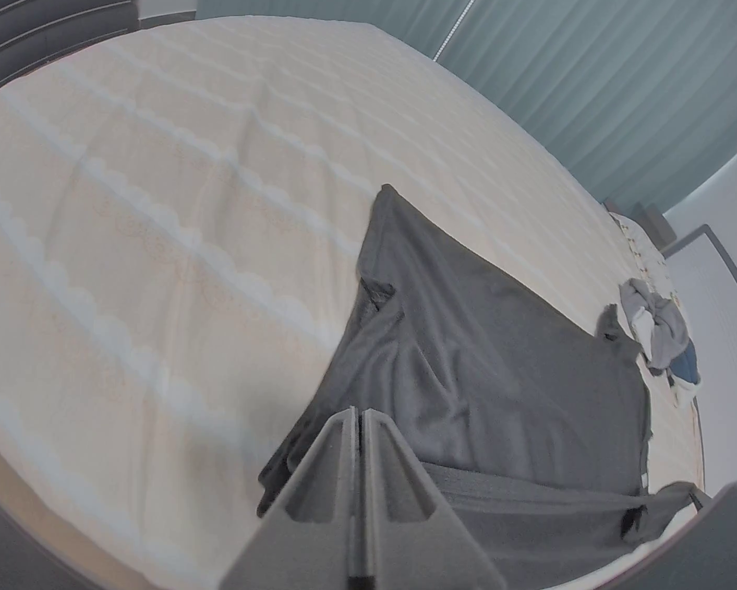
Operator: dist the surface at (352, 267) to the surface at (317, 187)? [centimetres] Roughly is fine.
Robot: It comes to 8 centimetres.
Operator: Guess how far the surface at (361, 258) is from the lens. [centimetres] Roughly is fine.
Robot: About 21 centimetres from the camera.
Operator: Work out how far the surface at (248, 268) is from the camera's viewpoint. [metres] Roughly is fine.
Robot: I'd say 0.17 metres.
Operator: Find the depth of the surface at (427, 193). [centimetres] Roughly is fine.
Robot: It's 30 centimetres away.
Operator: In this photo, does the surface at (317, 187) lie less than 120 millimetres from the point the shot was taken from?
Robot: Nope.
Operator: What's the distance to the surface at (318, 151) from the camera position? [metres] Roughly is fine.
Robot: Close to 0.25 metres.
